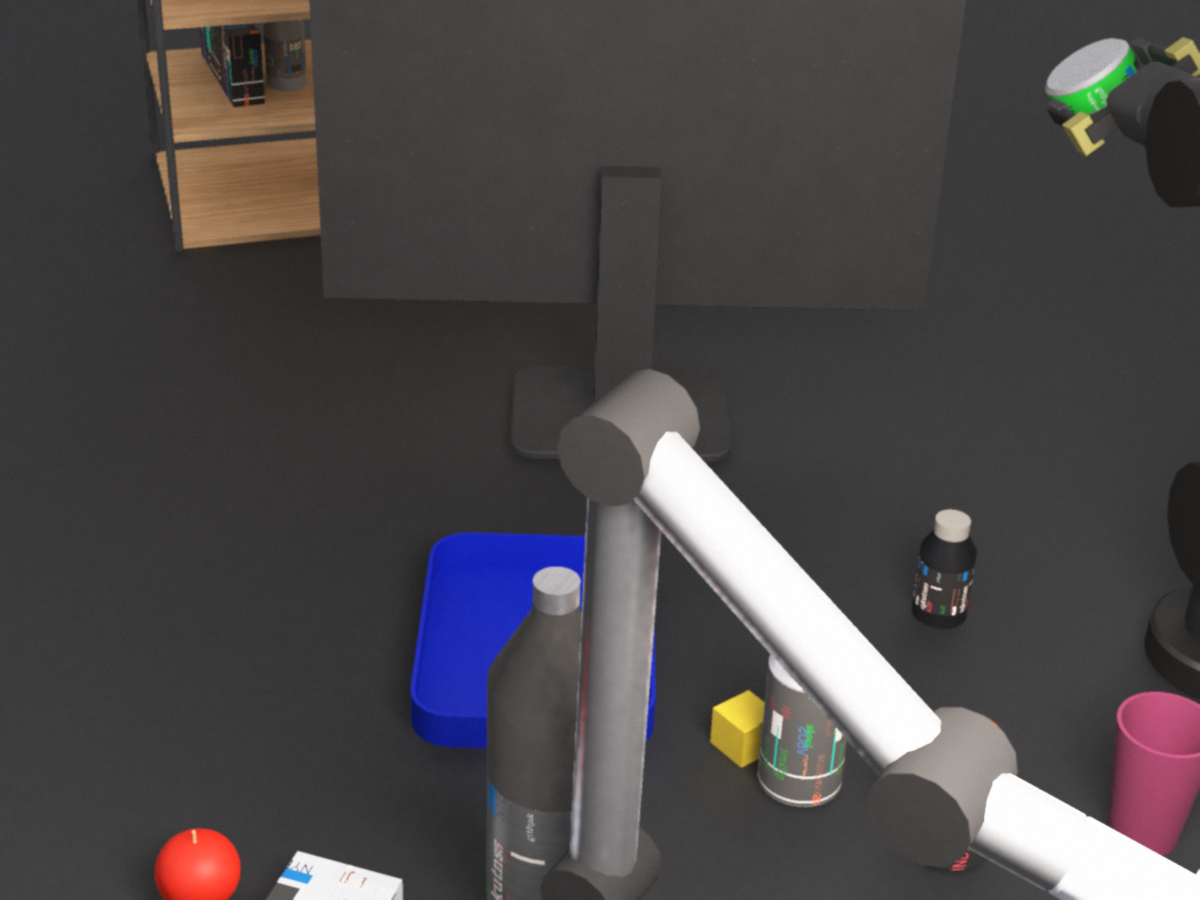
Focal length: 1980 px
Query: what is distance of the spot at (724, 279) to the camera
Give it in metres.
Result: About 1.93 m
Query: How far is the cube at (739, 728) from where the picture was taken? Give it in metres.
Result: About 1.56 m
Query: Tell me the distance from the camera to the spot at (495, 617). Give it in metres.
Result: About 1.72 m
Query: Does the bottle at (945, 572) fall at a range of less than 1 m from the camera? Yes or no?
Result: No
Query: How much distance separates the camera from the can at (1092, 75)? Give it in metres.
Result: About 1.82 m
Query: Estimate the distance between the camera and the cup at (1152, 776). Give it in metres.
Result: About 1.45 m
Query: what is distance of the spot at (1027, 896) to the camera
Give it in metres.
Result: About 1.46 m
